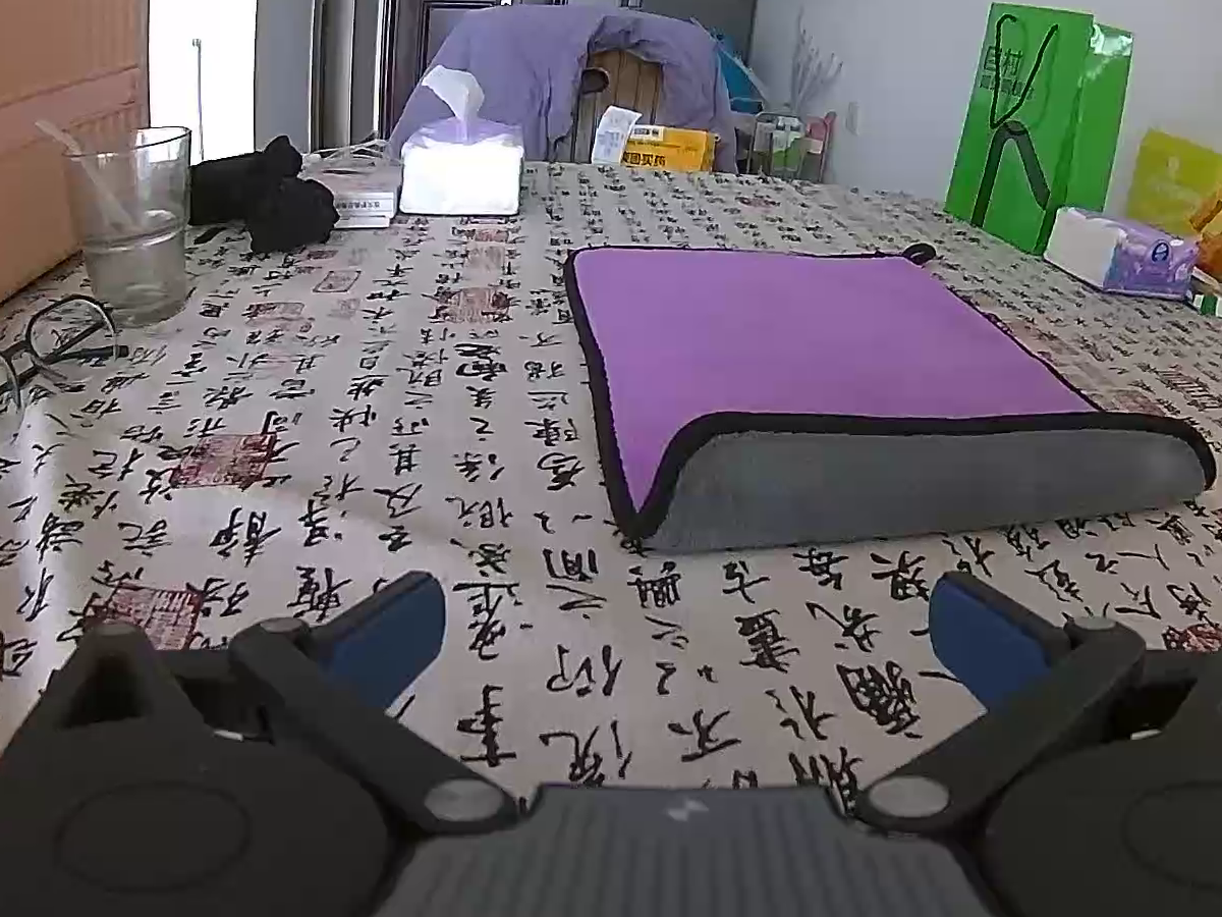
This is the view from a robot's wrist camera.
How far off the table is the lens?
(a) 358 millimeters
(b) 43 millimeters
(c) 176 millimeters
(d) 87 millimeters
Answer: c
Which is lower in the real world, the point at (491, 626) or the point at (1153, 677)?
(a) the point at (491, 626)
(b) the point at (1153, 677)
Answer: a
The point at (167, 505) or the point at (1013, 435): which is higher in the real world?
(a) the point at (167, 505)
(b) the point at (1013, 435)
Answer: b
